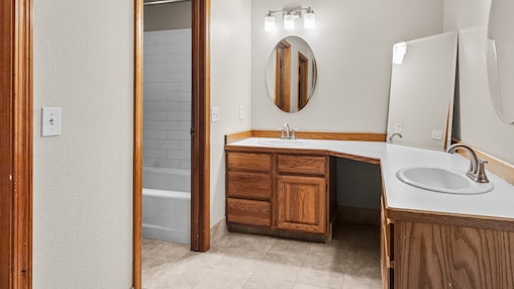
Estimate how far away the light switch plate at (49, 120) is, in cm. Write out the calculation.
Edge pixels: (51, 107), (51, 136)
True size ≈ 12.1 cm
Apparent size = 136 - 107 = 29 px
Focal length ≈ 300 px
Distance = focal length · true size / apparent size = 300 · 12.1 / 29 = 125.2 cm
